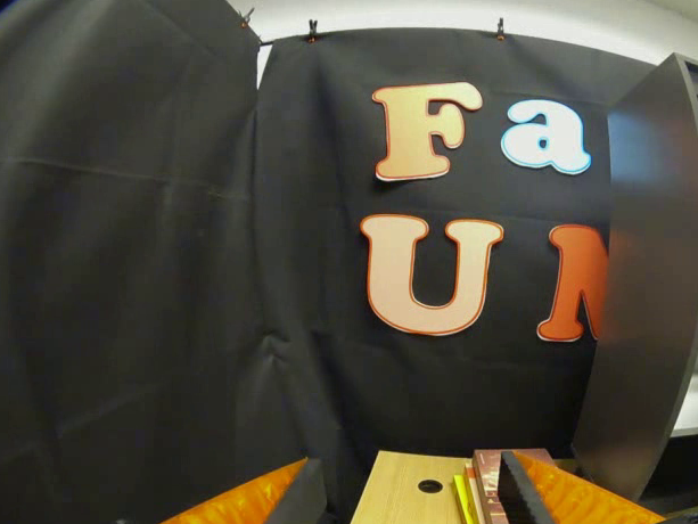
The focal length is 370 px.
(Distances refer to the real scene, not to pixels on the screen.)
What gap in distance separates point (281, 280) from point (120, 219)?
492 mm

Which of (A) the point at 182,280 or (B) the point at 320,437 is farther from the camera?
(B) the point at 320,437

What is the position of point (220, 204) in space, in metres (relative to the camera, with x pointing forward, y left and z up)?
(0.775, 0.290, 0.149)

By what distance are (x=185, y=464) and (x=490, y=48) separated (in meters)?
1.359

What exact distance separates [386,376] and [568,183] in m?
0.742

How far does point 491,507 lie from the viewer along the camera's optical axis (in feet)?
1.477

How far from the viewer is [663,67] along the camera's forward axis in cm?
33.1

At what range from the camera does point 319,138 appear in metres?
0.944

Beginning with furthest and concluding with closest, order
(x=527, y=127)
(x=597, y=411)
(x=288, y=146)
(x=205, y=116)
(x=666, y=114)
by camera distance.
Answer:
(x=288, y=146), (x=527, y=127), (x=205, y=116), (x=597, y=411), (x=666, y=114)

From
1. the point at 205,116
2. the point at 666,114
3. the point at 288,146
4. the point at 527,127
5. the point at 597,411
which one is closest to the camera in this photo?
the point at 666,114

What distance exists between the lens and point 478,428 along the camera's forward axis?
0.822 metres

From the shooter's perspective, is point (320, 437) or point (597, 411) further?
point (320, 437)

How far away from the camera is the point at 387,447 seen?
3.027 ft

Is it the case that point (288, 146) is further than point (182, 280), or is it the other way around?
point (288, 146)

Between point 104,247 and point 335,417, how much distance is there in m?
0.819

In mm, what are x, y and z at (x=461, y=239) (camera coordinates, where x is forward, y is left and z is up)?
(842, -268, 64)

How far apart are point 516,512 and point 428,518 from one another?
672mm

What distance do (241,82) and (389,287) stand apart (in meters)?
0.733

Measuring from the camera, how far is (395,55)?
893 mm

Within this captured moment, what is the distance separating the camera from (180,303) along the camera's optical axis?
0.622 m

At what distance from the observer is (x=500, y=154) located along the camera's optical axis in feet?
2.699

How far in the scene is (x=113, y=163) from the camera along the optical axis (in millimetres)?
457

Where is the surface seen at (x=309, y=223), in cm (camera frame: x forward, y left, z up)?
(95.4, 10.7, 11.5)
